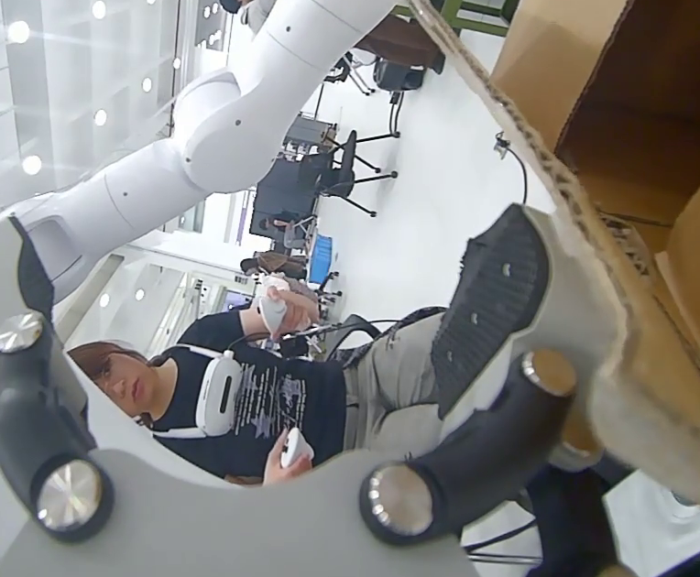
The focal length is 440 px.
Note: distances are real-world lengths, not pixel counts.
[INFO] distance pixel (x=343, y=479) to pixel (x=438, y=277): 2.24 m
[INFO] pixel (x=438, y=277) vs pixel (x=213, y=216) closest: pixel (x=438, y=277)
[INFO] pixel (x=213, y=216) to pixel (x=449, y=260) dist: 4.49 m
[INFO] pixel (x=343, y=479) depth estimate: 0.07 m
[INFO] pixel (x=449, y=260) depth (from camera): 2.19 m
